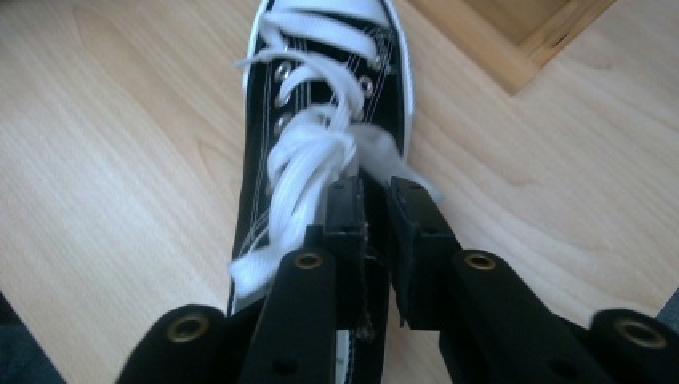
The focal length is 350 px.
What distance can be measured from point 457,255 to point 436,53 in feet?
0.61

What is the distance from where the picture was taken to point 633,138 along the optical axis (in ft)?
0.70

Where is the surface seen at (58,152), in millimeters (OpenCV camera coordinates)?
(-163, -23, 201)

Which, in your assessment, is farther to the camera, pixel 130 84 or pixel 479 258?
pixel 130 84

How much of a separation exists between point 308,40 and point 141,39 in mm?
129

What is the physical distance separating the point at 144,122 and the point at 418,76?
0.557ft

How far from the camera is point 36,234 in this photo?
190 mm

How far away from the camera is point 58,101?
0.685ft

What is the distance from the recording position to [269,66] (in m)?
0.16

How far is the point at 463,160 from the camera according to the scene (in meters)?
0.21

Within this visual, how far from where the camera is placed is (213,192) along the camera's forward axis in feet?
0.65

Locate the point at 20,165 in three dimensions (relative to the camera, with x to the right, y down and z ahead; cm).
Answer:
(-18.3, -1.5, 19.9)

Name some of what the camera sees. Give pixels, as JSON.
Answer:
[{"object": "black-and-white laced sneaker", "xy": [321, 120]}]

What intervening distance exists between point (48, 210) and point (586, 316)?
0.30 m

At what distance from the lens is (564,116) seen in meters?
0.22

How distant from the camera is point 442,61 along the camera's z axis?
222 millimetres

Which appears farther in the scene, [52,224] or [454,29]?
[454,29]

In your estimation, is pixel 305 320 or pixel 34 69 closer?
pixel 305 320
